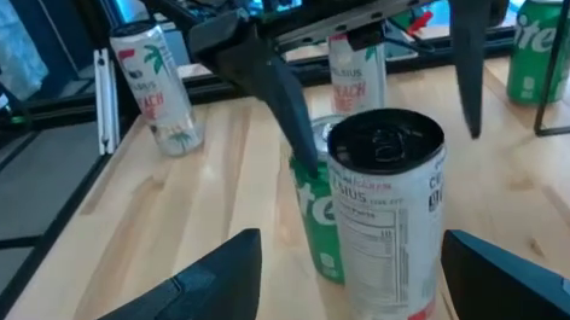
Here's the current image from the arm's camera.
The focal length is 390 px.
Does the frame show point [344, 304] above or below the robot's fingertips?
below

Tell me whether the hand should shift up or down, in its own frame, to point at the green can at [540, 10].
up

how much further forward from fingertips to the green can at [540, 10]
roughly 35 centimetres

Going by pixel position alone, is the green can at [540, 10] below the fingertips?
no

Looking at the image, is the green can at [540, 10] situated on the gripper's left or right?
right

